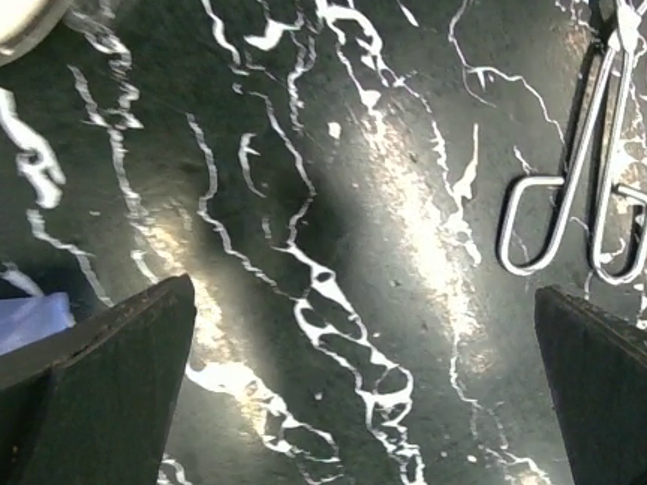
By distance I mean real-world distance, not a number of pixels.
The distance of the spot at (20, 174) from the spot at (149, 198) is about 51 mm.
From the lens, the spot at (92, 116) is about 245 mm away.
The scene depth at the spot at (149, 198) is 253 mm.
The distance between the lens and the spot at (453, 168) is 262 mm.
